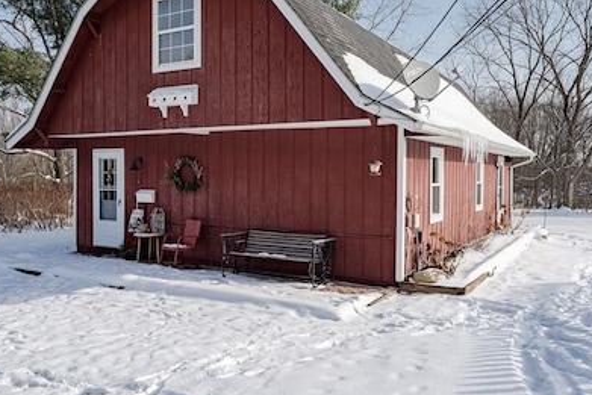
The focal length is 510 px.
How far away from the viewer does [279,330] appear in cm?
539

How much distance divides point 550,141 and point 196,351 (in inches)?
1028

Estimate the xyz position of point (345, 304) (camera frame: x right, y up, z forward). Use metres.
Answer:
(0.58, -1.23, 5.91)

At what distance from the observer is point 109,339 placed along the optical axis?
16.9ft

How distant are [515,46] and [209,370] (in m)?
25.5

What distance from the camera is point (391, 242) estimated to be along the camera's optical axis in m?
6.99

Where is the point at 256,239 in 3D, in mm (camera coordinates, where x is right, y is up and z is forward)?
(-596, -647, 7930)

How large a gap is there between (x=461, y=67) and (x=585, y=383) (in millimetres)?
4356

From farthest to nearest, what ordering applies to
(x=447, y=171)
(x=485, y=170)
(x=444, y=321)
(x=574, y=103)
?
1. (x=574, y=103)
2. (x=485, y=170)
3. (x=447, y=171)
4. (x=444, y=321)

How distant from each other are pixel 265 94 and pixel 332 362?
4.20 meters

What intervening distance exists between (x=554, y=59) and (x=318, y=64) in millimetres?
21215

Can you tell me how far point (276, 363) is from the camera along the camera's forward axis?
4.41m

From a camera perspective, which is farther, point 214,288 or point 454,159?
point 454,159

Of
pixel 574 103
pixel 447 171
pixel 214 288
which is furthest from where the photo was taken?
pixel 574 103

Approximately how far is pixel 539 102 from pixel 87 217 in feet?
75.6

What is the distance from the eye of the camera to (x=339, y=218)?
7370 mm

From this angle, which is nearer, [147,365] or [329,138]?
[147,365]

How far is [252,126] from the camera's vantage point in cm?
754

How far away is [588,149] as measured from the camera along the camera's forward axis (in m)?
23.6

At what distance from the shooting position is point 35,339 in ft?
17.0

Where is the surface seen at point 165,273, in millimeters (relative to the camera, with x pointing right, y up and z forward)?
(-2016, -1171, 8099)

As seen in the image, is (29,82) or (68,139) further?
(29,82)

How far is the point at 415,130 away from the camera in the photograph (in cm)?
653
